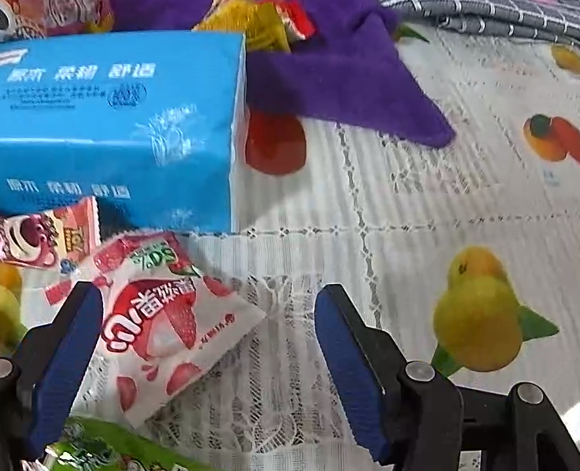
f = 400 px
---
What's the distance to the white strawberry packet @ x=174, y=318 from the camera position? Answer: 15.1 cm
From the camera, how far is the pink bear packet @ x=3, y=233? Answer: 15.3 cm
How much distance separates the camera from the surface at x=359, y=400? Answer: 8.4 cm
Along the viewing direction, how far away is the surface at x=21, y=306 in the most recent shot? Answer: 15.8 cm
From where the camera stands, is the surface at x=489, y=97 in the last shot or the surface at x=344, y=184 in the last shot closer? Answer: The surface at x=344, y=184 in the last shot
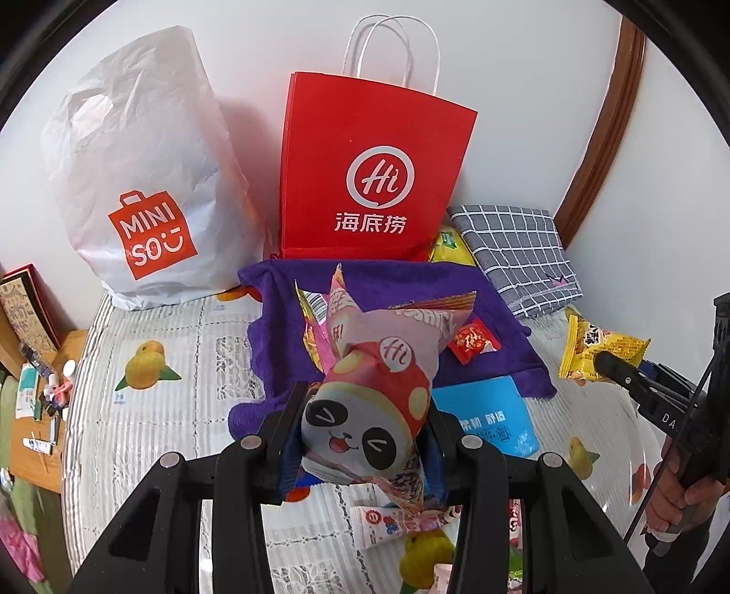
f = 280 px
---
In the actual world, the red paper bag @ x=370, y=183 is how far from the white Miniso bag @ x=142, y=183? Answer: 25.3 cm
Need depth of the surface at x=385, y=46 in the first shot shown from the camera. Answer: 22.7 cm
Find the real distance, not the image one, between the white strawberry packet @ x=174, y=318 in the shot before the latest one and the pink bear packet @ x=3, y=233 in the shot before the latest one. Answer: 9.2 cm
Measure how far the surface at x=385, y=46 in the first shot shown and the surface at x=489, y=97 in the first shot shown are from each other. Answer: 10.3 cm
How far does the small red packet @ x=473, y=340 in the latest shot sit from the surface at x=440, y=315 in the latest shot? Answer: 25.6 cm
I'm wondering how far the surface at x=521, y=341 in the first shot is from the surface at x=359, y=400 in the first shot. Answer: 13.9 cm
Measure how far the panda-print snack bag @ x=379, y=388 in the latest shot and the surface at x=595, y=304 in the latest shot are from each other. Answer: 77.5 cm
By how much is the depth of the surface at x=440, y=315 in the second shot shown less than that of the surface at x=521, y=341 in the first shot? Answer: 7.2 cm
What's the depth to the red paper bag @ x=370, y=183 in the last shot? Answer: 30.7 cm
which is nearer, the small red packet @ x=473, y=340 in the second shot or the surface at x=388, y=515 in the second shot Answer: The surface at x=388, y=515 in the second shot
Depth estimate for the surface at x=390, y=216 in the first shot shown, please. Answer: 20.6 cm
